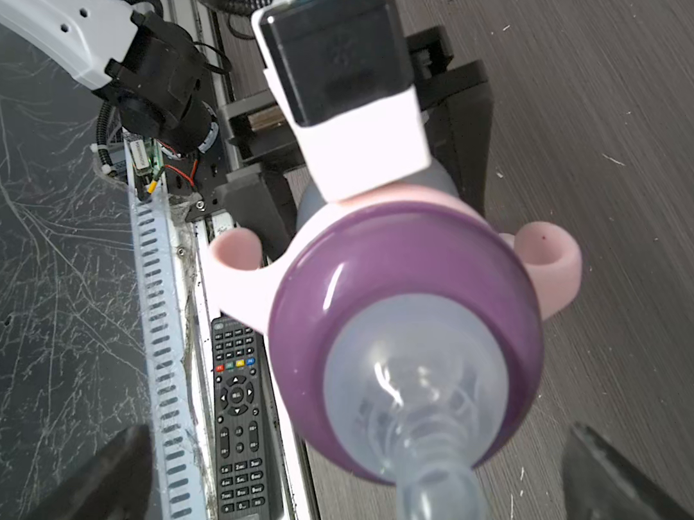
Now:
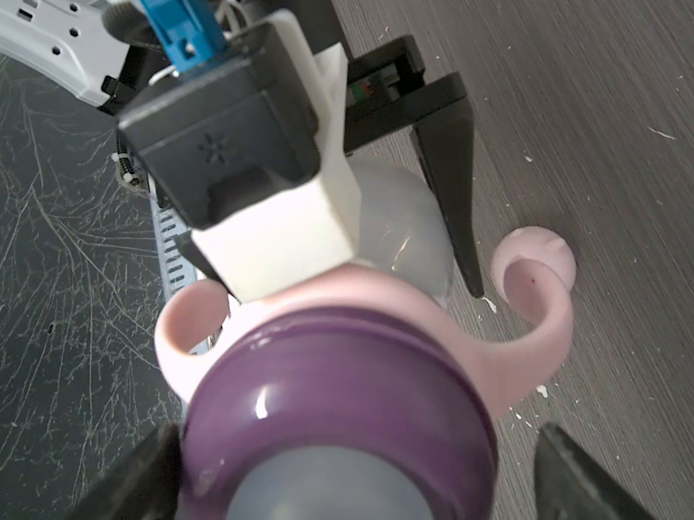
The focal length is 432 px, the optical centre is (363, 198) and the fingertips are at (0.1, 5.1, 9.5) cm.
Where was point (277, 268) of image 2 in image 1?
[364, 171]
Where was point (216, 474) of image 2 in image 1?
[312, 329]
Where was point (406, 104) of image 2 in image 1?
[436, 84]
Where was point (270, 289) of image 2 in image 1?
[350, 193]
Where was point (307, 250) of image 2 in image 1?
[393, 155]
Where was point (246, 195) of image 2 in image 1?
[351, 100]
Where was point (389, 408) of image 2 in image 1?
[468, 267]
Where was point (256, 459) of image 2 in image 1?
[353, 310]
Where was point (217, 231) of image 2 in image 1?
[322, 128]
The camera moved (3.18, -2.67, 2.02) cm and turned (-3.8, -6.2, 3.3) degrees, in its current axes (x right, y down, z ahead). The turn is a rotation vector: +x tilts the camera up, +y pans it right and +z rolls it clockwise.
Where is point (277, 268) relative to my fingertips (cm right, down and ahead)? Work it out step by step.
Match in image 1: (364, 171)
Lens distortion: small
With the camera's turn undone = (364, 171) rotated by (3.8, 6.2, -3.3) degrees = (409, 140)
Parallax in x = 409 - 277 = 132 px
Pixels from centre = 409 - 363 = 46 px
Depth = (focal length * move right - pixels from centre * move ahead) / parallax = (432 * 3.18 - 46 * 2.02) / 132 = (1373.76 - 92.92) / 132 = 1280.84 / 132 = 9.7 cm
Right of the camera = (x - centre x) * depth / focal length = (277 - 363) * 9.7 / 432 = -1.9 cm
Down from the camera = (y - centre y) * depth / focal length = (268 - 198) * 9.7 / 432 = 1.6 cm
From the fingertips = (right, down, depth) - fingertips = (-1.9, 1.6, 9.7) - (0.1, 5.1, 9.5) = (-2.0, -3.5, 0.2) cm
Between the fingers? no
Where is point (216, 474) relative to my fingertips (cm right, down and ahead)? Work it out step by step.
Match in image 1: (312, 329)
Lens distortion: small
With the camera's turn undone = (312, 329) rotated by (3.8, 6.2, -3.3) degrees = (366, 299)
Parallax in y = 299 - 474 = -175 px
Pixels from centre = 299 - 198 = 101 px
Depth = (focal length * move down - pixels from centre * move ahead) / parallax = (432 * (-2.67) - 101 * 2.02) / (-175) = (-1153.44 - 204.02) / (-175) = -1357.46 / (-175) = 7.8 cm
Right of the camera ~ -2.6 cm
Down from the camera ~ 4.7 cm
From the fingertips = (right, down, depth) - fingertips = (-2.6, 4.7, 7.8) - (0.1, 5.1, 9.5) = (-2.7, -0.4, -1.7) cm
Between the fingers? maybe
